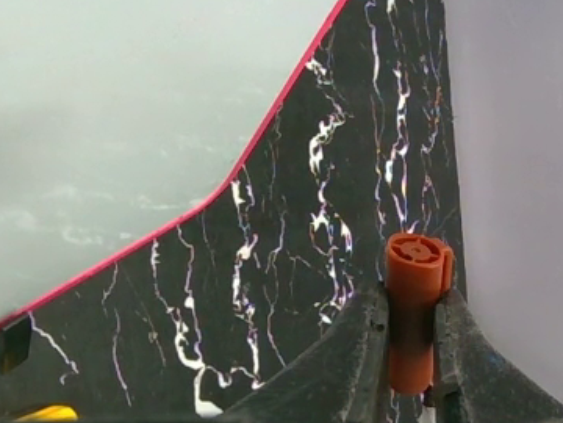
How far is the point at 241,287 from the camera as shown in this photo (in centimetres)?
46.2

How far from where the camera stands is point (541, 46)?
672 millimetres

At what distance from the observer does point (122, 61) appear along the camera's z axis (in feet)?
0.712

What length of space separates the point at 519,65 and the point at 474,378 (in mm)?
667

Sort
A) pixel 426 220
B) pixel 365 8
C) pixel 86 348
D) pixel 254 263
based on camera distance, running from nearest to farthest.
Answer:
pixel 86 348
pixel 254 263
pixel 365 8
pixel 426 220

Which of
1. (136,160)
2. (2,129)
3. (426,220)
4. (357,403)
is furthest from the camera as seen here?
(426,220)

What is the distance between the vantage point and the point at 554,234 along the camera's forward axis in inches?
26.78

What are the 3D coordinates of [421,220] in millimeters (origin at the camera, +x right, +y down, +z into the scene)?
(138, 8, 652)

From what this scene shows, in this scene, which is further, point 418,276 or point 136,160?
point 136,160

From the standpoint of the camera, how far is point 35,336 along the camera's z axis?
0.356 m

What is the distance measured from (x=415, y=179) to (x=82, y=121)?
1.502 ft

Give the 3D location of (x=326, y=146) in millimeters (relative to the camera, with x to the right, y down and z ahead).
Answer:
(37, -51, 539)

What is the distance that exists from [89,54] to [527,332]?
2.063 feet

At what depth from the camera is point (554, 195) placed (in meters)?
0.676

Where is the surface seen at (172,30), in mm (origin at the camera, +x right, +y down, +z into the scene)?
(-32, -56, 222)

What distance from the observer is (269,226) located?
486mm

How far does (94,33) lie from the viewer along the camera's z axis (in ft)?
0.640

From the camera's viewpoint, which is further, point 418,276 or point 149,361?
point 149,361

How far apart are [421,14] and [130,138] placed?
0.481m

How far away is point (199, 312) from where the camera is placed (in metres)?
0.435

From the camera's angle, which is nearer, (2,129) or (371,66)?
(2,129)

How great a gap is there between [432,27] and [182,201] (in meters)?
0.421

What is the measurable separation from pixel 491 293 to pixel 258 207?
14.61 inches
